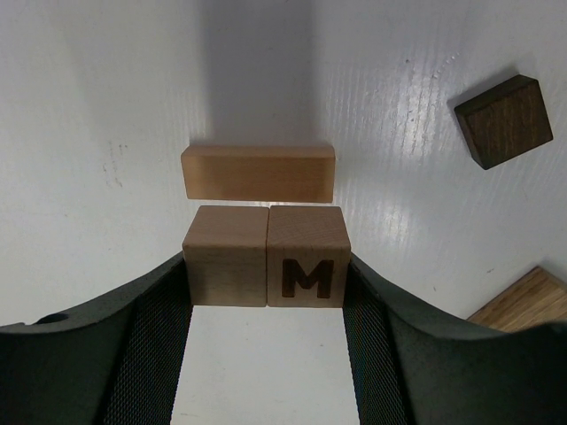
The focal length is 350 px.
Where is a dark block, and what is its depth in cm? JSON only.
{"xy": [503, 120], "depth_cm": 14.7}
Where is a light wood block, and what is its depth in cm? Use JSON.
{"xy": [524, 301], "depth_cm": 19.9}
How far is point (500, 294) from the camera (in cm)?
21.2
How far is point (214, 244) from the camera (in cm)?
12.1
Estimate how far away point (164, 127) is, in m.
0.176
